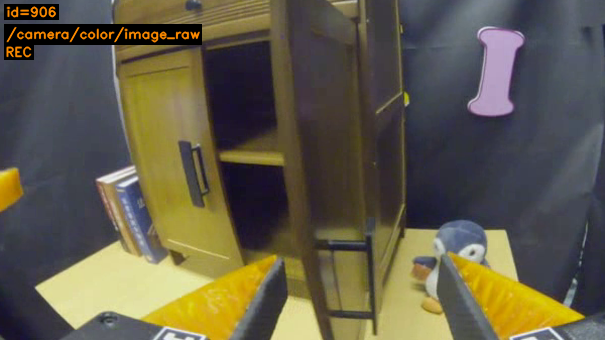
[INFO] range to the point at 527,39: 27.3 inches
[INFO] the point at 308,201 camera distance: 7.5 inches
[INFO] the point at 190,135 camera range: 23.4 inches
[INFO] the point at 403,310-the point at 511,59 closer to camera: The point at 403,310
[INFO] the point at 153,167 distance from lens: 27.0 inches
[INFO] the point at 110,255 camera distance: 32.7 inches
